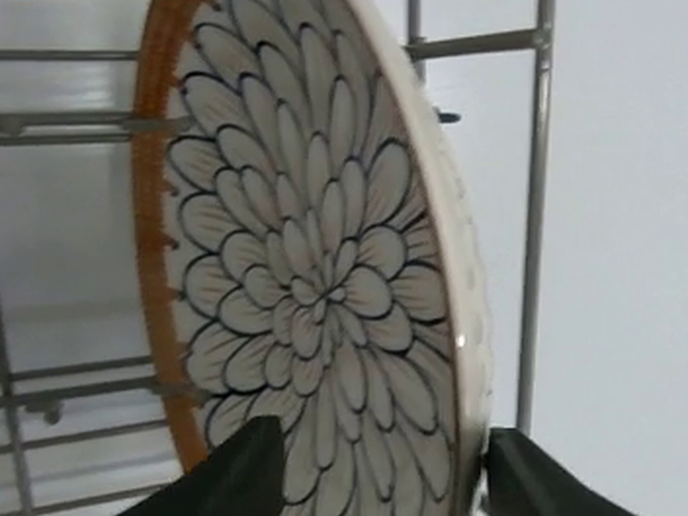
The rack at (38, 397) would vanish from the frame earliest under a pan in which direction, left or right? right
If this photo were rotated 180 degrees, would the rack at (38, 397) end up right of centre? yes
